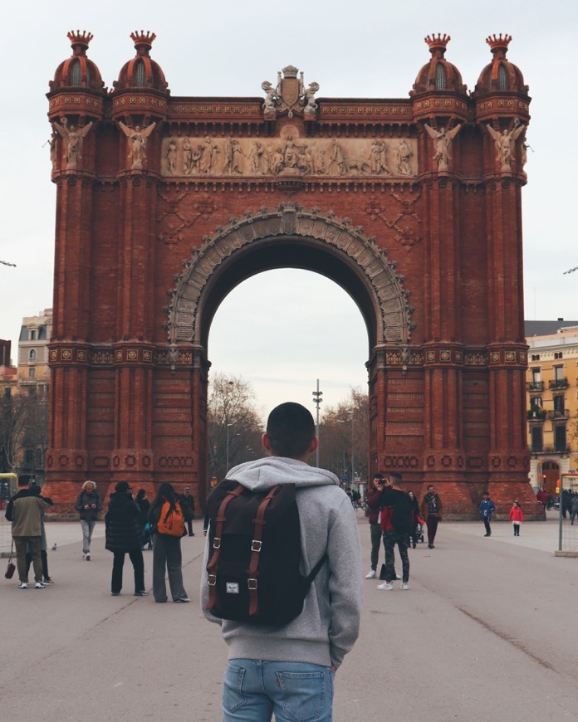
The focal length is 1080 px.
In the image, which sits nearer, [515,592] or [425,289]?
[515,592]

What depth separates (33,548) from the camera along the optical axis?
17.6m

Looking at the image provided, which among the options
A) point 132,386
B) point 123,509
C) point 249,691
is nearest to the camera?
point 249,691

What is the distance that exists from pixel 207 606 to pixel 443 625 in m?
8.91

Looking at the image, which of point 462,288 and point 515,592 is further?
point 462,288

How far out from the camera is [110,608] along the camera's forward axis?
1484 cm

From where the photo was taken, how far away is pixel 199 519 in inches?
1847

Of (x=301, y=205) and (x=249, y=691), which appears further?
(x=301, y=205)

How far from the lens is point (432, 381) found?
144 ft

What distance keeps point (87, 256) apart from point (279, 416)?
40.7m

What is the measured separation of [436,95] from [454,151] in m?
2.40

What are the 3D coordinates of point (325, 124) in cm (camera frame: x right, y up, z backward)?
(155, 992, -4550)

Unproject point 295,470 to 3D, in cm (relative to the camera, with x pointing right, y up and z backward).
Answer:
(3, -48, -476)

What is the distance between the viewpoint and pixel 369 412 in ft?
162

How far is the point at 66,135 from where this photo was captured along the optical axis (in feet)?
146

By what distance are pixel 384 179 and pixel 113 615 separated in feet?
111

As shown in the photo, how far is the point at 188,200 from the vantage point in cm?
4538

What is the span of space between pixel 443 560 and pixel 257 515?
779 inches

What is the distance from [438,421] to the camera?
43438 millimetres

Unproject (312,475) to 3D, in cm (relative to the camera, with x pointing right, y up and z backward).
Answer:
(10, -50, -473)

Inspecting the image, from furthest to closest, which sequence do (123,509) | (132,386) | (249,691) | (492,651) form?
(132,386)
(123,509)
(492,651)
(249,691)

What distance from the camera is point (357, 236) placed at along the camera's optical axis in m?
45.1

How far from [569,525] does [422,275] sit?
12.6 m
